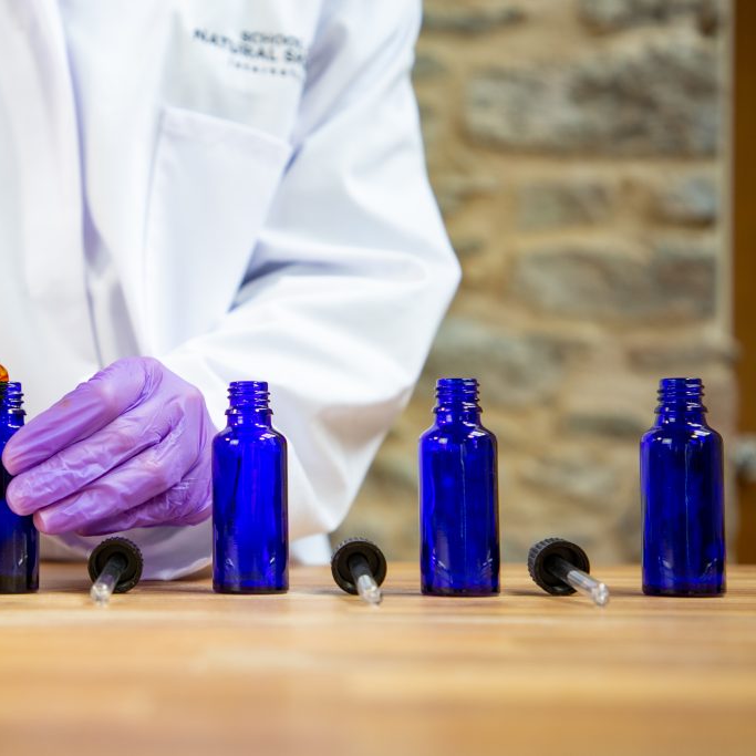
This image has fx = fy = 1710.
depth at the lab coat pocket at <203, 220> ... 86 centimetres
distance camera to the empty blue bottle at <459, 497> ... 65 centimetres
point <443, 148> z distance from camera ... 126 centimetres
the blue glass bottle at <681, 498> observed depth ... 64 centimetres
depth to point <575, 167> ... 126 centimetres
point <96, 314> range from camera ... 84 centimetres
point <391, 221> depth value ... 89 centimetres
the blue glass bottle at <681, 498> ↔ the lab coat pocket at <203, 220> distance ... 31 centimetres
